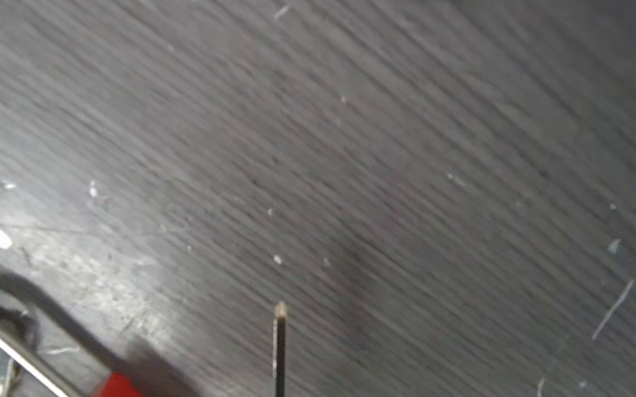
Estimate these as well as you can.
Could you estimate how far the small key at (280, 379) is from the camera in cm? 11cm
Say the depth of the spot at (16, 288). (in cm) 10cm
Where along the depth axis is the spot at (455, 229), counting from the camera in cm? 11cm
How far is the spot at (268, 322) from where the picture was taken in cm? 11cm
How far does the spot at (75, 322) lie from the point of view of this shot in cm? 11cm
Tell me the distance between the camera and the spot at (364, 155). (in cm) 11cm
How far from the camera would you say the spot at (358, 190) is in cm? 11cm
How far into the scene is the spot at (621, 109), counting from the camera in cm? 11cm
